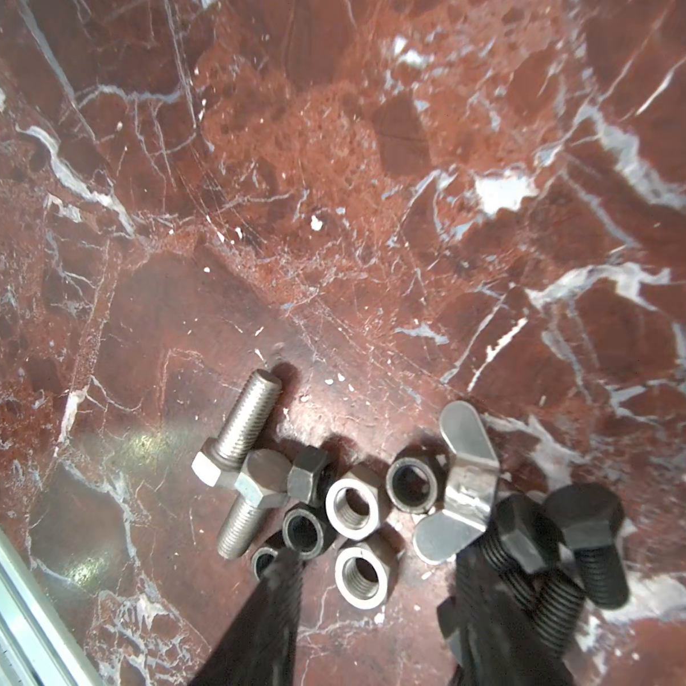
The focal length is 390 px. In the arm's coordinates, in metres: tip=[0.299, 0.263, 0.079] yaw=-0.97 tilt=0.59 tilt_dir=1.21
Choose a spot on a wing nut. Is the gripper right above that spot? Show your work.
Wing nut: pixel (463, 475)
Spot straight below the gripper: (429, 492)
Gap right in the picture ~ 0.014 m
Gap up in the picture ~ 0.008 m
Picture right, in the arm's axes = (cos(yaw), sin(yaw)) = (cos(-0.97), sin(-0.97)) = (0.565, -0.825)
Picture up, in the arm's axes = (-sin(yaw), cos(yaw)) = (0.825, 0.565)
Move = gap right * picture right + gap up * picture up = 0.014 * (0.565, -0.825) + 0.008 * (0.825, 0.565) = (0.015, -0.007) m
Goal = tip + move = (0.299, 0.263) + (0.015, -0.007) = (0.314, 0.256) m
Distance to move = sqrt(0.015**2 + (-0.007)**2) = 0.017 m
Lined up (within 0.02 m)? 0.017 < 0.02, so yes
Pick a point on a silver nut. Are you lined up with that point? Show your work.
Silver nut: pixel (361, 575)
Spot straight below the gripper: (429, 492)
Gap right in the picture ~ -0.031 m
Gap up in the picture ~ -0.040 m
Picture right, in the arm's axes = (cos(yaw), sin(yaw)) = (cos(-0.97), sin(-0.97)) = (0.565, -0.825)
Picture up, in the arm's axes = (-sin(yaw), cos(yaw)) = (0.825, 0.565)
Move = gap right * picture right + gap up * picture up = -0.031 * (0.565, -0.825) + (-0.040) * (0.825, 0.565) = (-0.051, 0.003) m
Goal = tip + move = (0.299, 0.263) + (-0.051, 0.003) = (0.248, 0.266) m
Distance to move = sqrt((-0.051)**2 + 0.003**2) = 0.051 m
Lined up (within 0.02 m)? 0.051 >= 0.02, so no
